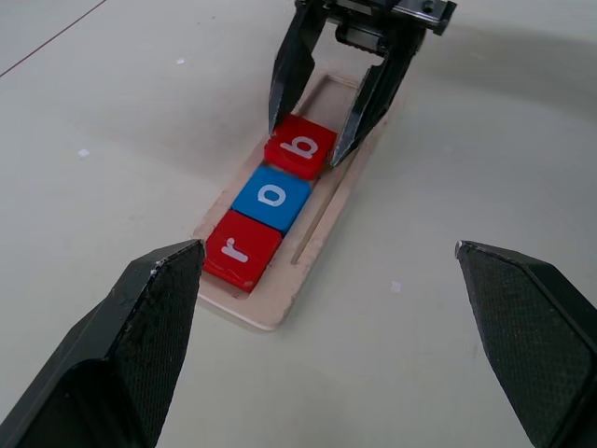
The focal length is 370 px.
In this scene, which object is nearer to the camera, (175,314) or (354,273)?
(175,314)

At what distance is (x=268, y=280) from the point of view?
170mm

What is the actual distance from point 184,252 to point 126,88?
0.197 meters

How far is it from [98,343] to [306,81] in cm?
18.9

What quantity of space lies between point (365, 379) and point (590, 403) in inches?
4.02

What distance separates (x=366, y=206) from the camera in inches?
7.63

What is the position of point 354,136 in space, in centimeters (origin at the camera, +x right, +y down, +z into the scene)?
(2.9, -4.6, 18.9)

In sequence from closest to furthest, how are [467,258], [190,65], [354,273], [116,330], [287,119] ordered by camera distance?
1. [116,330]
2. [467,258]
3. [354,273]
4. [287,119]
5. [190,65]

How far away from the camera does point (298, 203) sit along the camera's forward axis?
0.185 metres

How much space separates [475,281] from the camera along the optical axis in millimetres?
93

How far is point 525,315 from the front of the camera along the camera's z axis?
7.3 cm

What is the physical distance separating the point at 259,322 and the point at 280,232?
0.142ft

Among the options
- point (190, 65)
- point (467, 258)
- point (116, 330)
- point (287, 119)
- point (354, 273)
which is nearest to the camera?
point (116, 330)

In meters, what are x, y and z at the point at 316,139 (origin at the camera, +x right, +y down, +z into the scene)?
(0.011, -0.047, 0.200)

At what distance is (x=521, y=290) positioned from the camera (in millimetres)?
74

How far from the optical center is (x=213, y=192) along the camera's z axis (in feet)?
0.645

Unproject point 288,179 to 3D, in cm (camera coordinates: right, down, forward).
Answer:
(-0.4, -2.4, 19.2)

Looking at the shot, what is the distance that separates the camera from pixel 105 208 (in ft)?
0.626

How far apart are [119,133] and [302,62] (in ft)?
0.377

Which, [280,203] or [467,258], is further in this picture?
[280,203]

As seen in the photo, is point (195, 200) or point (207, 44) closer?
point (195, 200)

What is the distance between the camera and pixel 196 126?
0.220m

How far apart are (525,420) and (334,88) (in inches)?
8.15
